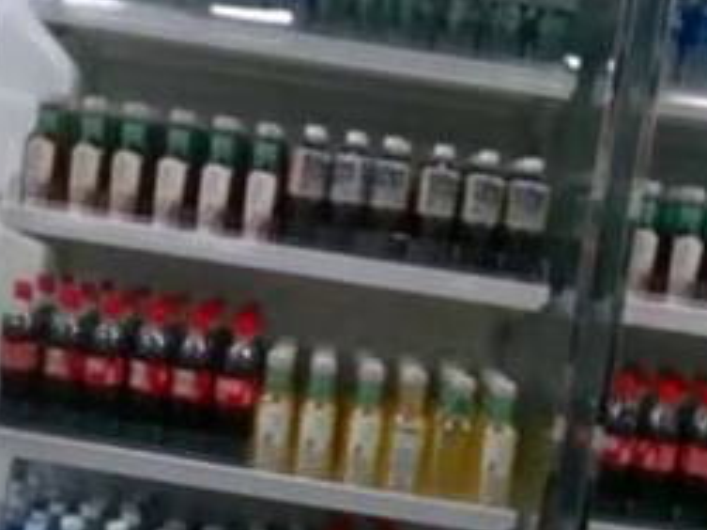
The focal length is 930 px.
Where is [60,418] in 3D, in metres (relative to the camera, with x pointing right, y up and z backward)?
(-0.463, -0.242, -1.425)

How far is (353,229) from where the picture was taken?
1.456m

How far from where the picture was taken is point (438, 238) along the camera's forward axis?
4.802 feet

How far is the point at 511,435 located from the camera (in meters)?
1.406

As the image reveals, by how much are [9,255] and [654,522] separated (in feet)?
3.536

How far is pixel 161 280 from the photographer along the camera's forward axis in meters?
1.559

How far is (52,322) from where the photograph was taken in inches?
56.41

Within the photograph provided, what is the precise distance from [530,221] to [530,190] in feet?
0.154

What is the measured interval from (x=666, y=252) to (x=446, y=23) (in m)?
0.482

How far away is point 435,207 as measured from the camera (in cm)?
144.6

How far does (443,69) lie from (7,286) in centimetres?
75.2

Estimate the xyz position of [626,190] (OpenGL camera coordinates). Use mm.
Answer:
(369, 99, -1286)

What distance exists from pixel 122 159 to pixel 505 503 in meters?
0.780

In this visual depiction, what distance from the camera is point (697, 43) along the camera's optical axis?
142.1cm

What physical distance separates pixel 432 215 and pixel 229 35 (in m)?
0.405

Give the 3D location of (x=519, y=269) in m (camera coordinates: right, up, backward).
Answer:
(0.253, -0.009, -1.442)

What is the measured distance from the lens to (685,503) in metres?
1.417

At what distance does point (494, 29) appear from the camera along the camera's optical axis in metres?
1.450
